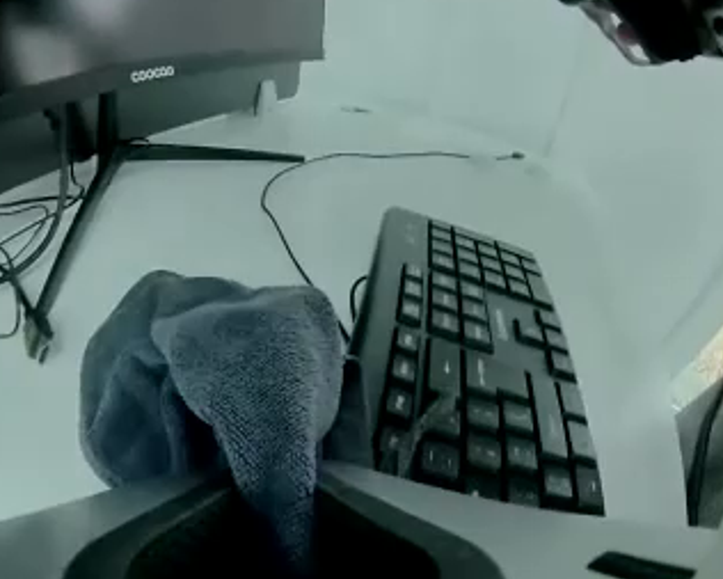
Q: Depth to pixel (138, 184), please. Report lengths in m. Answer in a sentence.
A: Pixel (138, 184) is at a depth of 0.281 metres.
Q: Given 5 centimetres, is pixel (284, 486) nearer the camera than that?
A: No
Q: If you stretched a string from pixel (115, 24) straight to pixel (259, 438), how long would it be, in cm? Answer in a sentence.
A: Going straight from pixel (115, 24) to pixel (259, 438) covers 27.7 centimetres.
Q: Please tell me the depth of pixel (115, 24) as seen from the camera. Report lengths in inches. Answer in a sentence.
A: Pixel (115, 24) is at a depth of 6.4 inches.
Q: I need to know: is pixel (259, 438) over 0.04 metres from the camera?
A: Yes
